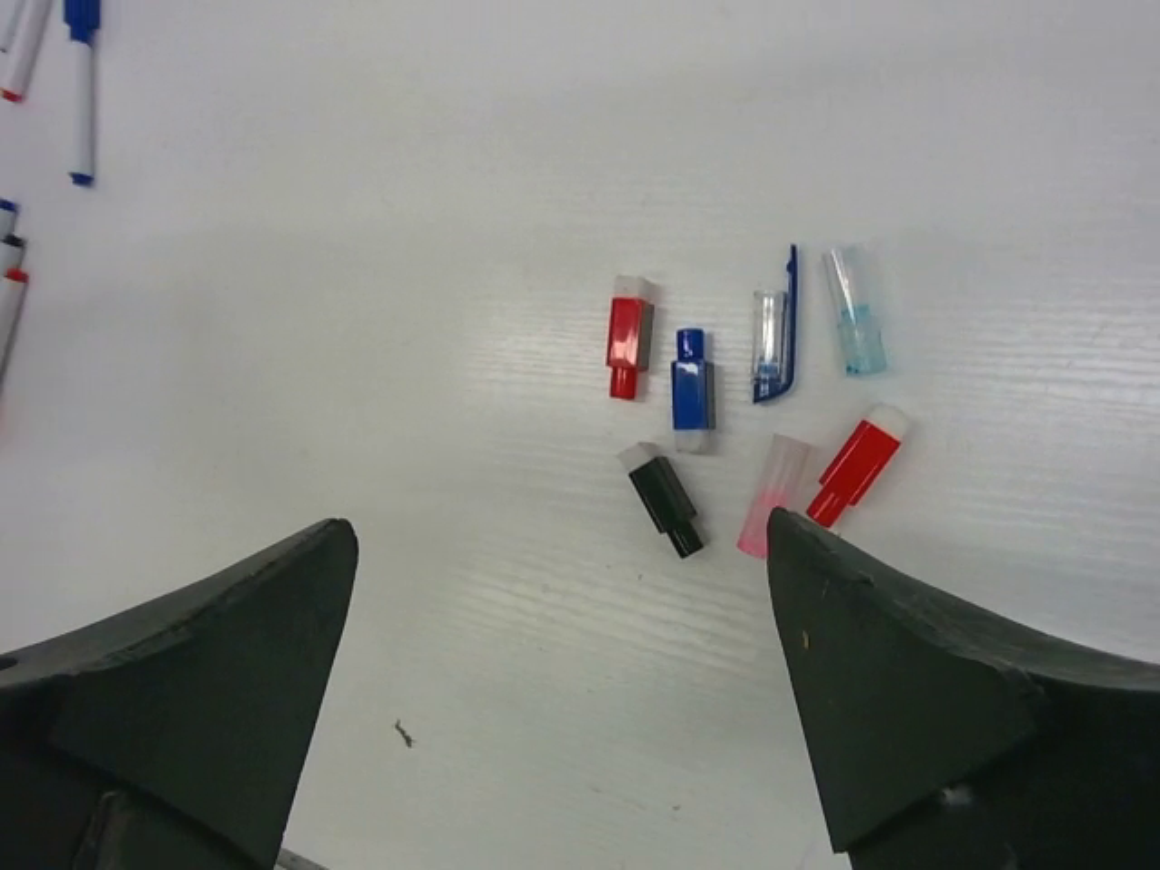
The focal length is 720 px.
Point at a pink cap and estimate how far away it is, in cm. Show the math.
Location: (787, 463)
Edges: (756, 555), (795, 440)
Apparent size = √((795 - 756)² + (555 - 440)²) = 121 px
Physical size ≈ 3.8 cm
Depth = focal length · physical size / apparent size = 720 · 3.8 / 121 = 22.6 cm
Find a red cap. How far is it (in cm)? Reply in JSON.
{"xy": [879, 434], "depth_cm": 20.7}
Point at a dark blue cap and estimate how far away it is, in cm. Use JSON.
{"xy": [691, 339], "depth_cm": 23.0}
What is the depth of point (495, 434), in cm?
26.9
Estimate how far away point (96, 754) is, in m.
0.071
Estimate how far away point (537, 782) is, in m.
0.262
